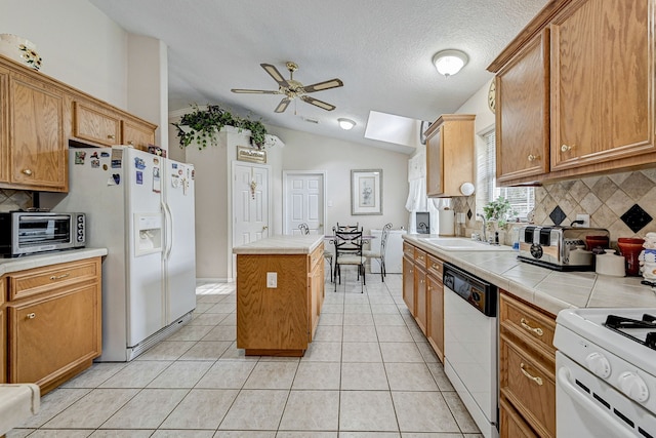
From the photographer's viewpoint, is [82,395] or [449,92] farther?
[449,92]

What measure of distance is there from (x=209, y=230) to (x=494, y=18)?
4.54 metres

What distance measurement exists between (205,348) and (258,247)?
42.0 inches

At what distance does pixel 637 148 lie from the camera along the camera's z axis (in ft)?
3.40

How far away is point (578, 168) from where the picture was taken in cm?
132

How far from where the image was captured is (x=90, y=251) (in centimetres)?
217

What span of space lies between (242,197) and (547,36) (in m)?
4.47

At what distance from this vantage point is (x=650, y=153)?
101 centimetres

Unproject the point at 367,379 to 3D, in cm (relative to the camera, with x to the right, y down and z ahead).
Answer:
(28, 112, 206)

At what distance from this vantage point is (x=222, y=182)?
16.0ft

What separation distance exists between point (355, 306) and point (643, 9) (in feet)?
10.9

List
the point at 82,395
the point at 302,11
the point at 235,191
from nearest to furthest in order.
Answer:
the point at 82,395
the point at 302,11
the point at 235,191

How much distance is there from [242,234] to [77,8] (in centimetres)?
332

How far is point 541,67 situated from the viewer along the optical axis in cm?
148

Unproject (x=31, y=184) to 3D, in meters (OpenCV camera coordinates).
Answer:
(-2.02, -0.24, 2.01)

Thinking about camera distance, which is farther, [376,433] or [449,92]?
[449,92]

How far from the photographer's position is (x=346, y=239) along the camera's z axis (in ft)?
14.6

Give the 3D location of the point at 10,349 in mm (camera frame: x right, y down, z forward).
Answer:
(-1780, 730, 1650)

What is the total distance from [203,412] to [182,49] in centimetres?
374

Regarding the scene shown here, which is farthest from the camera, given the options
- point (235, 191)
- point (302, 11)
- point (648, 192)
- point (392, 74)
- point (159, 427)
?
point (235, 191)

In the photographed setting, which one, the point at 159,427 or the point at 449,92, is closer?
the point at 159,427

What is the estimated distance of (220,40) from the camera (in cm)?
309

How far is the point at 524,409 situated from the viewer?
1.14 m
